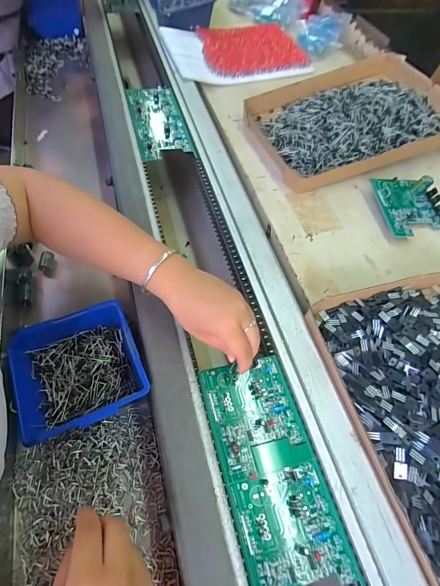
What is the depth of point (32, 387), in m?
0.314
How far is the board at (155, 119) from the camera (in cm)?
57.8
